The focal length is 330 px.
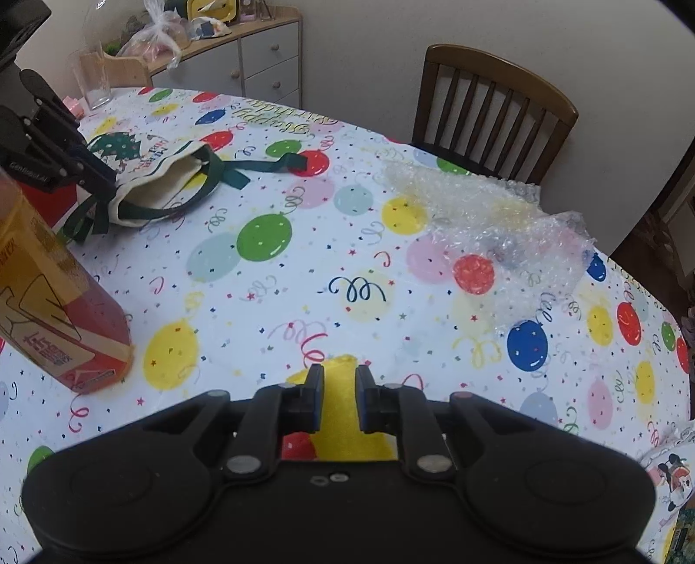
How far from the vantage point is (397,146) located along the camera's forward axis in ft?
1.074

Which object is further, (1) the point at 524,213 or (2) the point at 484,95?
(2) the point at 484,95

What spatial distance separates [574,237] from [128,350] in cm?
37.9

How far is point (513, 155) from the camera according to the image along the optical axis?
78.5cm

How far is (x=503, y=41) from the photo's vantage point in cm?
56.7

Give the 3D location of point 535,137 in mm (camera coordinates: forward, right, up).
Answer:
(693, 534, 434)

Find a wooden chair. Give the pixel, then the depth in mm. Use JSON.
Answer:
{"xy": [506, 67], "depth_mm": 596}

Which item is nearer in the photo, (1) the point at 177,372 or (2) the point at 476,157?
(1) the point at 177,372

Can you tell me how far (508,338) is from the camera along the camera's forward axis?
0.695ft

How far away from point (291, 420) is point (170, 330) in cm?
14.5

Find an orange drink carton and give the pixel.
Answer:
(48, 313)

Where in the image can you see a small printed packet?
(673,473)

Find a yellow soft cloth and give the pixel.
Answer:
(343, 417)

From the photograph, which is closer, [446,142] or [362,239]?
[362,239]

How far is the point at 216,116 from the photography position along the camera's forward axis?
35.3 centimetres

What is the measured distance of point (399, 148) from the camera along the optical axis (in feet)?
1.068

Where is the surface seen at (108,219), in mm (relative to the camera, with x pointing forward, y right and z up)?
(217, -197, 65)

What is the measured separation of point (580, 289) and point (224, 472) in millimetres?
310

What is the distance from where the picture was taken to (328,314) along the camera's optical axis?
0.215 m

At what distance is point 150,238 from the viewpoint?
0.796 feet

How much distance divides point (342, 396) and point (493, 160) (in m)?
0.952
